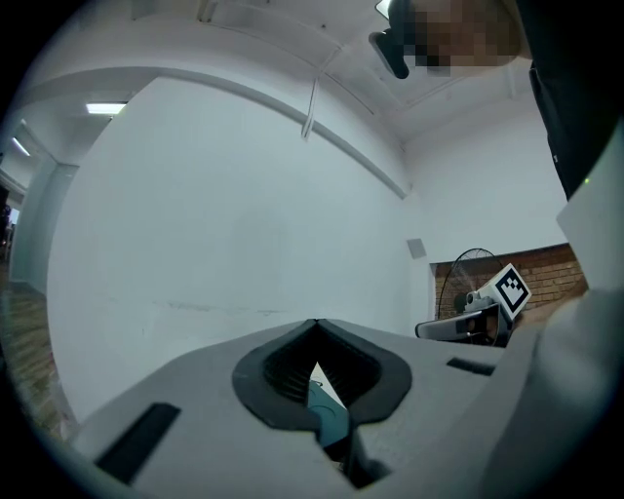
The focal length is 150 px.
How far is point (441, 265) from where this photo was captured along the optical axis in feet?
4.188

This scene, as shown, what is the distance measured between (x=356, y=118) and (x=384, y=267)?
1.403 metres

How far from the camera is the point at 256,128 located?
615mm

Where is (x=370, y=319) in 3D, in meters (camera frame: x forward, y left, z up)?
(0.874, -0.371, -0.461)

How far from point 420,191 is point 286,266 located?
1.748 metres

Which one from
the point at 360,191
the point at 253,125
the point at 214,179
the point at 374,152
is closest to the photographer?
the point at 214,179

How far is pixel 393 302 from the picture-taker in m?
1.060

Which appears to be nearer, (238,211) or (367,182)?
(238,211)

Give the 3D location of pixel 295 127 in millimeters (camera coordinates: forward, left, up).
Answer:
(759, 107, 756)

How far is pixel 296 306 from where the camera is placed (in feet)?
2.024

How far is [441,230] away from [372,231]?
876mm

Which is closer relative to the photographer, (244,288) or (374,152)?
(244,288)

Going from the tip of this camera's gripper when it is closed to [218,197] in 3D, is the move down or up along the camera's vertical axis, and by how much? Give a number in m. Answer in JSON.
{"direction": "up", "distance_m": 0.254}

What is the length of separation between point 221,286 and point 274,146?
701 mm

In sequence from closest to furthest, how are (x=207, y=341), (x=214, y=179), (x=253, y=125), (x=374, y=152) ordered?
(x=207, y=341) < (x=214, y=179) < (x=253, y=125) < (x=374, y=152)

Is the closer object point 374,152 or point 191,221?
point 191,221

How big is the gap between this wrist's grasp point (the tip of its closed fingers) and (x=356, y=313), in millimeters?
813

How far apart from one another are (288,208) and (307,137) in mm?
533

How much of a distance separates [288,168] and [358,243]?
1.947 ft

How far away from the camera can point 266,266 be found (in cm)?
57.3

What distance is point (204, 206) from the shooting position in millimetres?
467

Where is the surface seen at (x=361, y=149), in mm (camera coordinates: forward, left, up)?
(1019, -385, 796)

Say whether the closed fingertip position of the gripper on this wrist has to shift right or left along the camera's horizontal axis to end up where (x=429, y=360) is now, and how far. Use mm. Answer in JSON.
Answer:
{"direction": "right", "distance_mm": 44}

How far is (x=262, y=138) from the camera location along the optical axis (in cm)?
62.8

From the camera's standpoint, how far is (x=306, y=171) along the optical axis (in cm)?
75.2

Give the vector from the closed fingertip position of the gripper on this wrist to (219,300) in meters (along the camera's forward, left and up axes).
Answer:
(0.348, 0.340, -0.132)

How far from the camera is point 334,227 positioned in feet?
2.644
